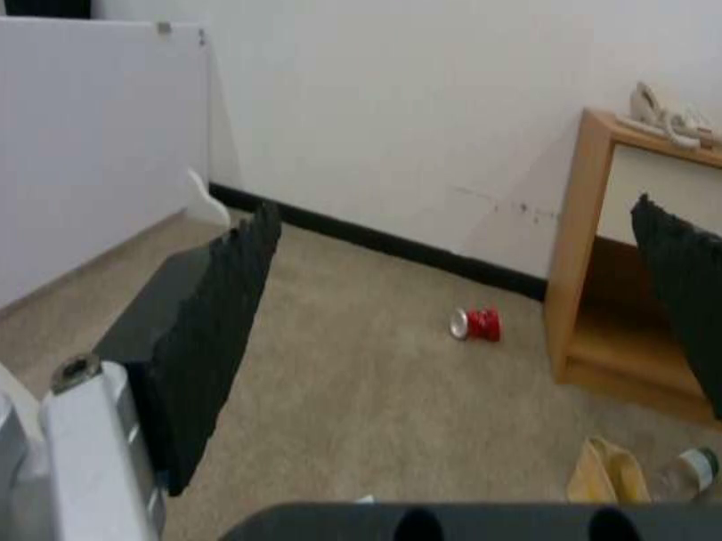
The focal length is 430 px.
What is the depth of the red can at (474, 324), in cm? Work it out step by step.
Physical span ≈ 12.4 cm
Opposite edges: (450, 324), (500, 324)
Span in the image = 500 − 450 = 50 px
Depth = focal length × physical span ÷ span in the image = 430 × 12.4 ÷ 50 = 106.6 cm
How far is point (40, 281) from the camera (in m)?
0.870
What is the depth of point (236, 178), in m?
1.358
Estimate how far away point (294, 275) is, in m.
1.128
